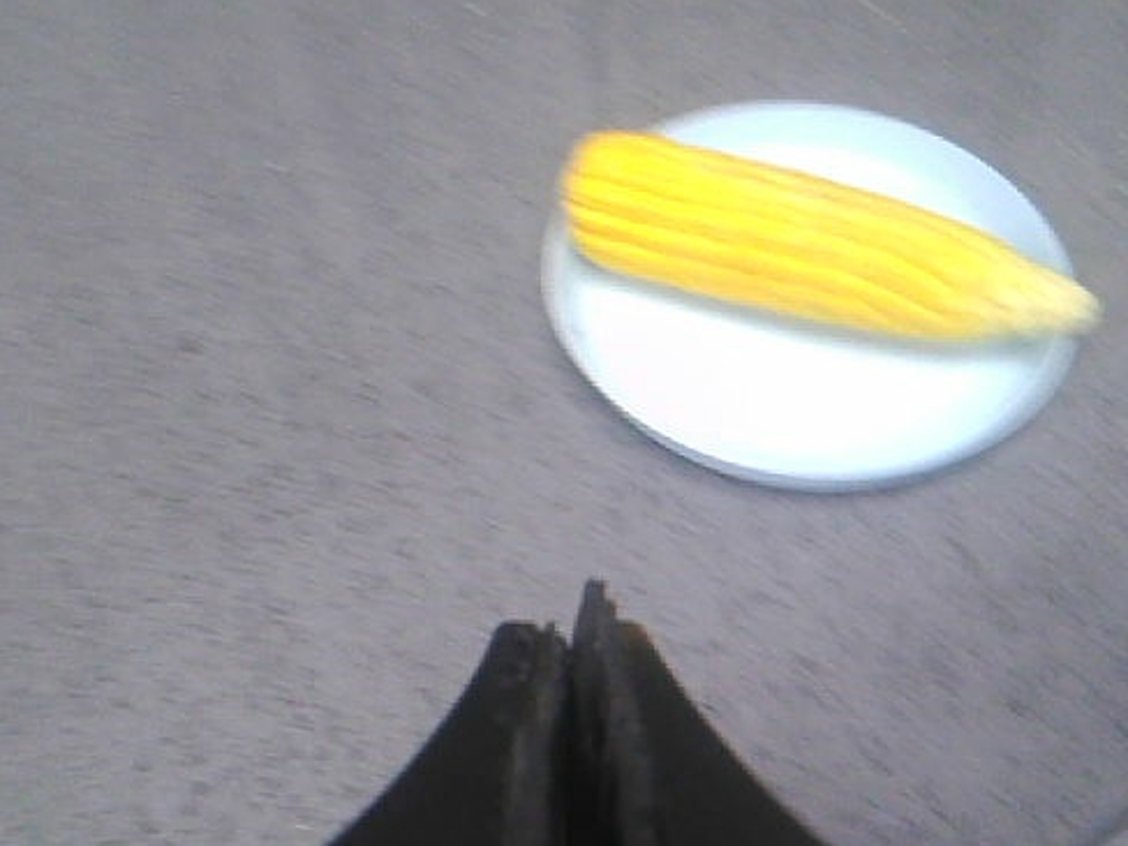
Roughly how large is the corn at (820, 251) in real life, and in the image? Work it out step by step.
True size ≈ 18.6 cm
Edge pixels: (564, 186), (1095, 321)
Size in the image = √((1095 − 564)² + (321 − 186)²) = 548 px
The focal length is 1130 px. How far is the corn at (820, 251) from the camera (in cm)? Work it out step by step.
Distance = focal length × true size / size in the image = 1130 × 18.6 / 548 = 38.4 cm
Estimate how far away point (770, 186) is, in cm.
38.9
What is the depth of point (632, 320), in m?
0.419
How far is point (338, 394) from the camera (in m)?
0.411
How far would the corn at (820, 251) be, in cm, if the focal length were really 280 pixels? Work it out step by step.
Distance = focal length × true size / size in the image = 280 × 18.6 / 548 = 9.5 cm
